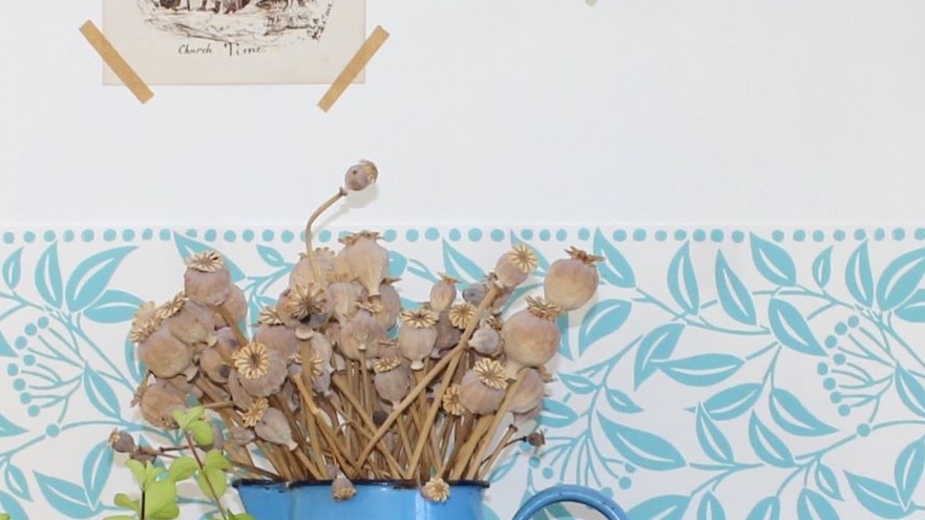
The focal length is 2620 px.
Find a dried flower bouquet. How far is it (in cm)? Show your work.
Position in the image: (358, 365)
Endpoints: (144, 377), (555, 352)
Apparent span = √((555 − 144)² + (377 − 352)²) = 412 px
True span ≈ 26.5 cm
Depth = focal length × true span ÷ apparent span = 2620 × 26.5 ÷ 412 = 168.5 cm
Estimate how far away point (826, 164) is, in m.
1.838
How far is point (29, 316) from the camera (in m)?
1.842
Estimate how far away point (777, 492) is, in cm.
181.6
